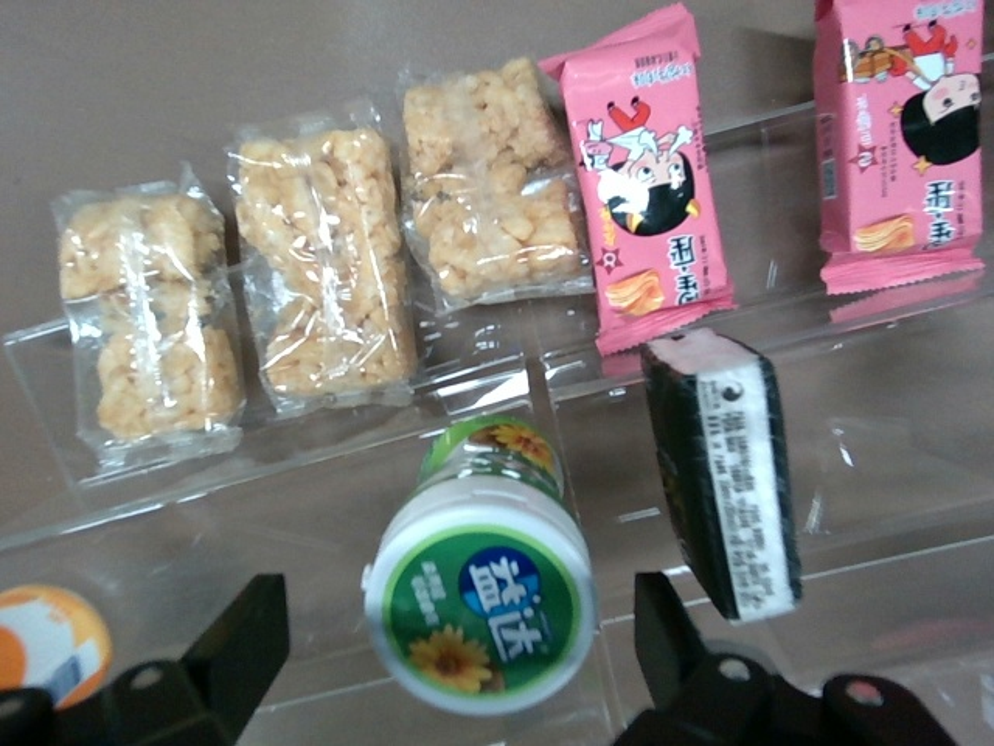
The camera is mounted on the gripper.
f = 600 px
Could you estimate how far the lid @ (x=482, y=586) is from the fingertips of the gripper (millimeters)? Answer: 21
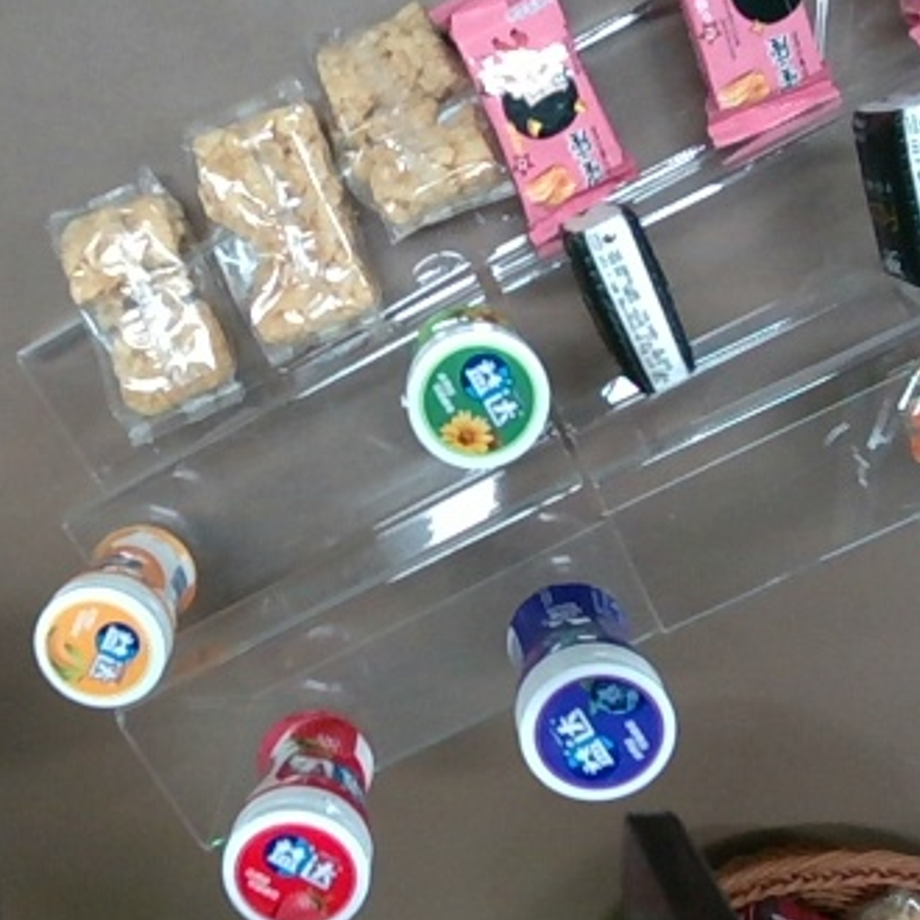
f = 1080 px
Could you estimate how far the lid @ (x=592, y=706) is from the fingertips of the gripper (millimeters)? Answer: 238
